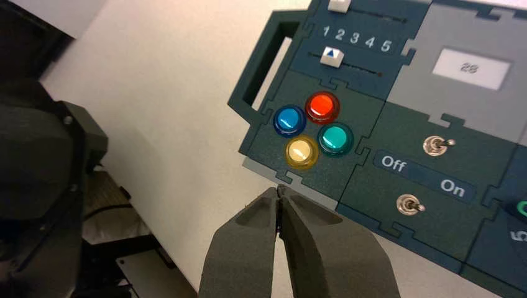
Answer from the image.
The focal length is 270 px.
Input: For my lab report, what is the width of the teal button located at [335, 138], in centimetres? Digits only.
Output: 3.0
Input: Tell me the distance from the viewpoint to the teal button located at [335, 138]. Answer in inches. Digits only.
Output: 9.2
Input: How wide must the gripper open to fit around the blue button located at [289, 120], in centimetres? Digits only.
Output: 3.2
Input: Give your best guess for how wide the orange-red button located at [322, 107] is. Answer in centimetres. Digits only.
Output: 3.1
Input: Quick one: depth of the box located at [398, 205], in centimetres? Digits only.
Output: 21.5
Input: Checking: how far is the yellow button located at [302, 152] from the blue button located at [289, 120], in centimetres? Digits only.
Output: 3.3
